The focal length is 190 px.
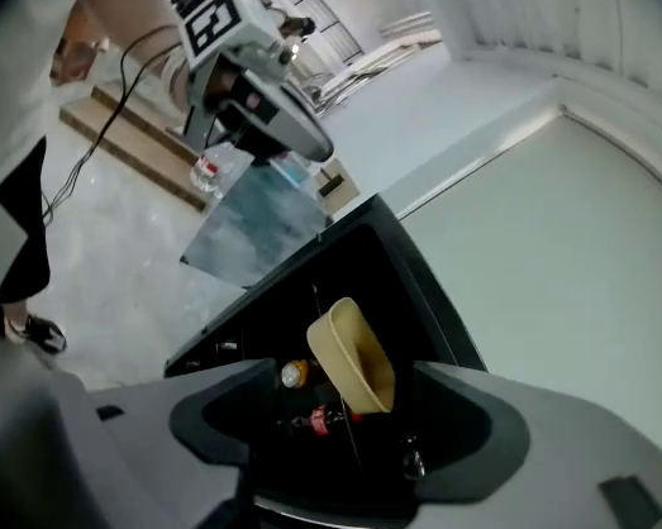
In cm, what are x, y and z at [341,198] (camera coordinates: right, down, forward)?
(5.7, -38.7, 107.8)

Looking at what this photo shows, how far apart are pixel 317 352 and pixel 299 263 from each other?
0.468 ft

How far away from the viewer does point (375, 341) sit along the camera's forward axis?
0.29 metres

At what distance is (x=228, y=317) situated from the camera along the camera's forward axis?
38.3 centimetres

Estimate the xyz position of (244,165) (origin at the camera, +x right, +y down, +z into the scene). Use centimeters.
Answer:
(-39.4, -45.4, 78.5)

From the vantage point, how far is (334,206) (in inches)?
42.51

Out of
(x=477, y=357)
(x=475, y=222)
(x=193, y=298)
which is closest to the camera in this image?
(x=477, y=357)

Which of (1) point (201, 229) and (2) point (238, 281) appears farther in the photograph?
(2) point (238, 281)

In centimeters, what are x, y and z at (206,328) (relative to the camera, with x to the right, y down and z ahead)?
(-32.1, 16.1, 43.1)

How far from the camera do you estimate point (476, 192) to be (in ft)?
2.71

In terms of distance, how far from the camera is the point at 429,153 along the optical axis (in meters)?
0.84

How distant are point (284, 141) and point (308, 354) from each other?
43.3 centimetres

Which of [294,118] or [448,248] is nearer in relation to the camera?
[294,118]

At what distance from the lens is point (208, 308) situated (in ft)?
3.23

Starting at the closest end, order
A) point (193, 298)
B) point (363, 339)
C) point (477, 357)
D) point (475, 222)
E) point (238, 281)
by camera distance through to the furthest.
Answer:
1. point (477, 357)
2. point (363, 339)
3. point (475, 222)
4. point (193, 298)
5. point (238, 281)

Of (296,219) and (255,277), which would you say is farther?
(255,277)

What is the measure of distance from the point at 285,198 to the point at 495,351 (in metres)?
1.09

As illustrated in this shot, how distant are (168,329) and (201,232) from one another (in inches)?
20.04

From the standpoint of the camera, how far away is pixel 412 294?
0.18 meters

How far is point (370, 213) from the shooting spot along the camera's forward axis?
0.26 m

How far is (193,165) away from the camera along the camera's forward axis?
125.4 cm

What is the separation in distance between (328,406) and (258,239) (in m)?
0.90

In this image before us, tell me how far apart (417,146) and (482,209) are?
495mm
